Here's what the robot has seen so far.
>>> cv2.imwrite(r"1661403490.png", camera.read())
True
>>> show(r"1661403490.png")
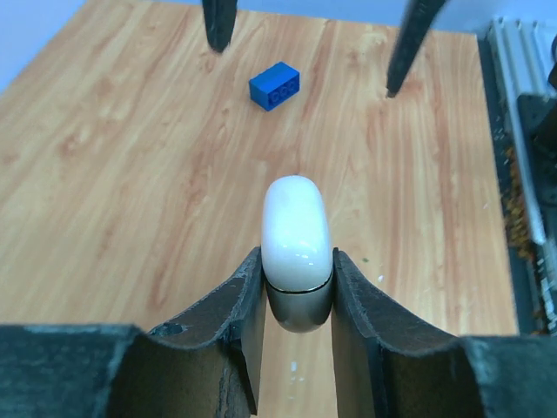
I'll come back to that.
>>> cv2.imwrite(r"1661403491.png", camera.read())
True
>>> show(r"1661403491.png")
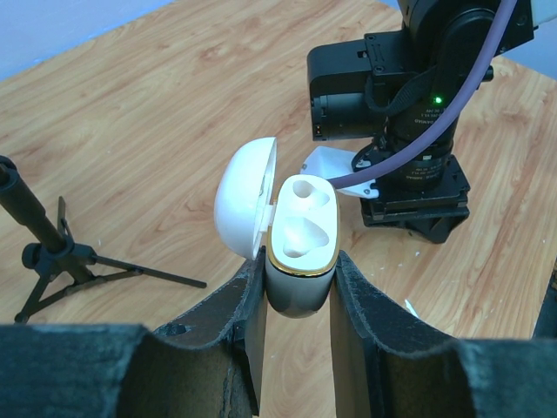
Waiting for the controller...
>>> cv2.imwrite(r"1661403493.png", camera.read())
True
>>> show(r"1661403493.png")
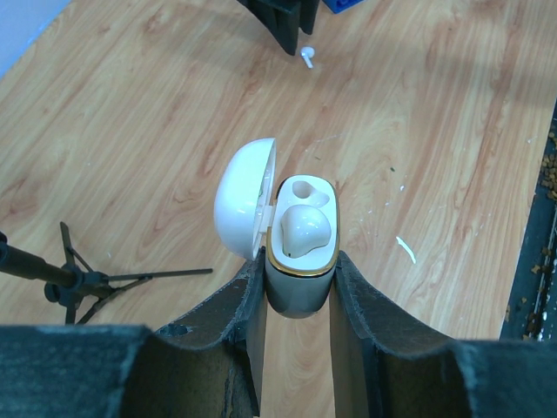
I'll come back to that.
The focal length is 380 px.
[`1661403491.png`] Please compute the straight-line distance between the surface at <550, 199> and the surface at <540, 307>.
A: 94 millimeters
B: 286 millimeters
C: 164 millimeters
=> C
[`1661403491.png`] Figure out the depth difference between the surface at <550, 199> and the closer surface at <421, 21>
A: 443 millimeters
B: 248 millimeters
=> B
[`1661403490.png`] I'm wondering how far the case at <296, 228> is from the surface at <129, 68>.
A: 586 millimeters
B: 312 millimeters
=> A
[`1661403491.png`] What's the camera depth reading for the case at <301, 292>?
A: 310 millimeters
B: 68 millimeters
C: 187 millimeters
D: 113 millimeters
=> D
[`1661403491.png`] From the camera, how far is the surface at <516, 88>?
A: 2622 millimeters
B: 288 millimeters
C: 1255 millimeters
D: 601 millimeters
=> D
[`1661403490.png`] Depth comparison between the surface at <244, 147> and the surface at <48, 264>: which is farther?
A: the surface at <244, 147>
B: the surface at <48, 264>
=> A
